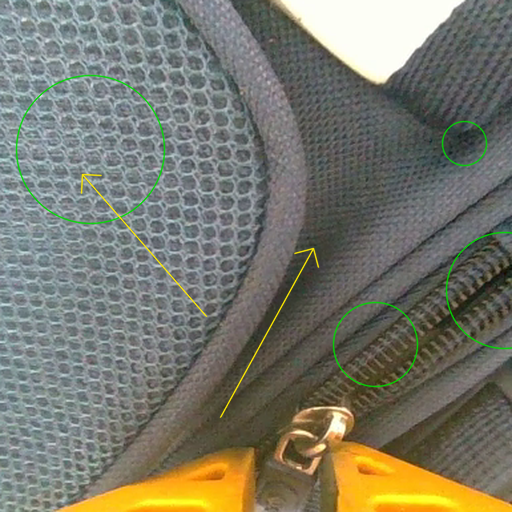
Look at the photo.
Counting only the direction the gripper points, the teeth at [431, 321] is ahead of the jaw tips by 0.008 metres.
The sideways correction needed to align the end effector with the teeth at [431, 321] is 0.024 metres to the right.
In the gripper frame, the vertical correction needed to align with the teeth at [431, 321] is 0.026 metres up.
